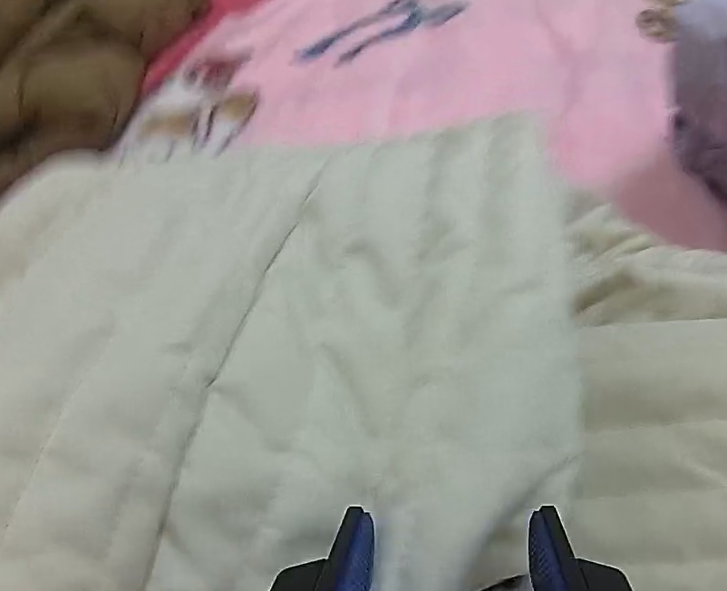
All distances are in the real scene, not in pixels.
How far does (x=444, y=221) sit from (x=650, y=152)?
24.0 centimetres

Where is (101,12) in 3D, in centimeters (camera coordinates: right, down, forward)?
(-31.1, -33.7, 54.0)

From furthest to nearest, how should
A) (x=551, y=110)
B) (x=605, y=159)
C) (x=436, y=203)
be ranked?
(x=551, y=110) → (x=605, y=159) → (x=436, y=203)

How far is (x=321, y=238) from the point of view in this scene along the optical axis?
0.185 meters

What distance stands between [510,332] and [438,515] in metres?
0.051

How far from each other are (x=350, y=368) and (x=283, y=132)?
344mm

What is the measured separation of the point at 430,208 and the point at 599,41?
394 mm

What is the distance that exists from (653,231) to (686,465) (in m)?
0.179

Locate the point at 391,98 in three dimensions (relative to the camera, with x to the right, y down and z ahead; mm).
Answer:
(19, -164, 445)

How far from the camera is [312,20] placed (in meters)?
0.622

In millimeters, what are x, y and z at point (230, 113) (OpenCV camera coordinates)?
(-127, -172, 498)

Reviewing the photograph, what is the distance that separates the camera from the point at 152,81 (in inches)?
23.74

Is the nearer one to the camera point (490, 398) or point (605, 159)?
point (490, 398)

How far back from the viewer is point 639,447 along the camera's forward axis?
0.160 metres

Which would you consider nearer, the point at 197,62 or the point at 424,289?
the point at 424,289

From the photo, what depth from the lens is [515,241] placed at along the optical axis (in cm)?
16.2

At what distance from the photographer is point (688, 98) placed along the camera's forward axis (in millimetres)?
237

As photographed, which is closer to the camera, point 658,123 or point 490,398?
point 490,398

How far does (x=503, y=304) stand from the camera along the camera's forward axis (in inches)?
5.76

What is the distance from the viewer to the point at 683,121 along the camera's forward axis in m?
0.310

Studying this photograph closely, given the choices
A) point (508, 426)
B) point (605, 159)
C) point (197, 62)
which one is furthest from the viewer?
point (197, 62)

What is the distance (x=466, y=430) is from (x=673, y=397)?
0.089 meters

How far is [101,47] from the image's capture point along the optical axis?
0.536 m
